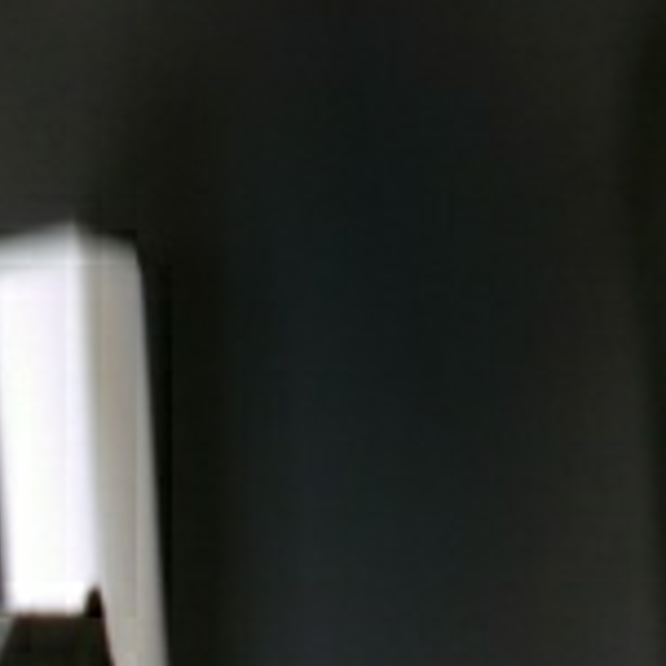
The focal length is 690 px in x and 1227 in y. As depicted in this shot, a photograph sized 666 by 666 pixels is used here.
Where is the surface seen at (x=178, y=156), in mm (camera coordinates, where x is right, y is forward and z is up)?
(-38, 172, 25)

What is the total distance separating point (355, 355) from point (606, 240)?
60 millimetres

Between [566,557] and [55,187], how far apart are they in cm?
13.4

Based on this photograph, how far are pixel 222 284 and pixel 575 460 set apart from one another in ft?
0.28

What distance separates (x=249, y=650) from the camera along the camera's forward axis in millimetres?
169

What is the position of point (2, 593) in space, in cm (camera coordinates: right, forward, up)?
(-8.1, 17.6, -3.6)

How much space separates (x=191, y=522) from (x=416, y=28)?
86 millimetres

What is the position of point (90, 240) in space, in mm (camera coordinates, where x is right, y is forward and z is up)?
(-60, 174, 13)

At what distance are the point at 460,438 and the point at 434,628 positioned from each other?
0.03 metres

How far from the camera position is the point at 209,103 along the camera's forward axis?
0.17 metres

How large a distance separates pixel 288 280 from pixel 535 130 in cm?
6.2

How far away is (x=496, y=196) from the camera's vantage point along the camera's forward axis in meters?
0.16

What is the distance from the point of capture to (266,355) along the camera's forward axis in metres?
0.17

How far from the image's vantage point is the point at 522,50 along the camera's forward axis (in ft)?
0.53

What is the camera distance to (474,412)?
0.535ft

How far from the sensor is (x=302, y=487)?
0.17m

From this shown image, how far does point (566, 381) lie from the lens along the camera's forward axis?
0.526ft

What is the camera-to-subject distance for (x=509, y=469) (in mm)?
162
